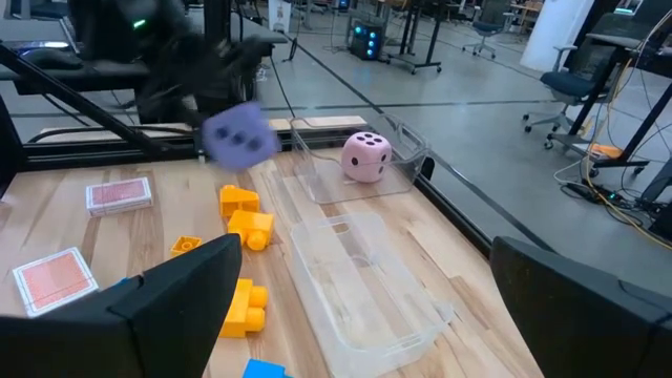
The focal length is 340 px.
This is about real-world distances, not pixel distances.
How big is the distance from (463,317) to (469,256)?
0.132 metres

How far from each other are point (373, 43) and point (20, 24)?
475.9cm

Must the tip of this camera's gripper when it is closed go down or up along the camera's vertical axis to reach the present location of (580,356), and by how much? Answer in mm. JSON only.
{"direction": "down", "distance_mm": 17}

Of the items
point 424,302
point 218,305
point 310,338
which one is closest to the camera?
point 218,305

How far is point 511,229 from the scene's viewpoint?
217.8 cm

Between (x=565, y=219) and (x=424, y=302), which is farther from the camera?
(x=565, y=219)

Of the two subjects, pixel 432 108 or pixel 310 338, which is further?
pixel 432 108

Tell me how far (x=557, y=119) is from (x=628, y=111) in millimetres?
712

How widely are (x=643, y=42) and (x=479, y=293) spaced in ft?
10.048

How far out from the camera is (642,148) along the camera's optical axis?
3.267 m

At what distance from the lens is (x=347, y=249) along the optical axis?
0.554 metres

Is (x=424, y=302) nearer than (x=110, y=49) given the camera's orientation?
No

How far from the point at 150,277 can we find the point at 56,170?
727 millimetres

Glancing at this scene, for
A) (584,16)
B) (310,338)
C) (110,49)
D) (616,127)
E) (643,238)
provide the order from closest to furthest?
(110,49), (310,338), (643,238), (616,127), (584,16)

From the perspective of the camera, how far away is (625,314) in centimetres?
6.3

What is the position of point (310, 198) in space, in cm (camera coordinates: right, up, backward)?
(-4.9, -1.5, -65.5)

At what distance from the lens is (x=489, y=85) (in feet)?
16.556

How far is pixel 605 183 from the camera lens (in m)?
2.819

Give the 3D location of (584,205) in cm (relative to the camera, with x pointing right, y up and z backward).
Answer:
(186.9, -10.7, -255.0)

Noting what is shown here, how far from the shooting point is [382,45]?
5342 millimetres

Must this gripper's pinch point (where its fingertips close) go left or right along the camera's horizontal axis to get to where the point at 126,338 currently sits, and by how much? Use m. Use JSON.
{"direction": "left", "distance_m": 0.046}

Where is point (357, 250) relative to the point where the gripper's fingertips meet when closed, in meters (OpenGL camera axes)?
(0.025, -0.078, -0.446)

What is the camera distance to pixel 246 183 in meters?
0.671

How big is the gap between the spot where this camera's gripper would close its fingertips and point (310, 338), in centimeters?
34.7

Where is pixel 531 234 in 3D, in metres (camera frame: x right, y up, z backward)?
(1.237, -0.275, -2.146)

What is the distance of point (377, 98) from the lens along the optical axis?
12.975 feet

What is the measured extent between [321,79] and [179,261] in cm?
442.8
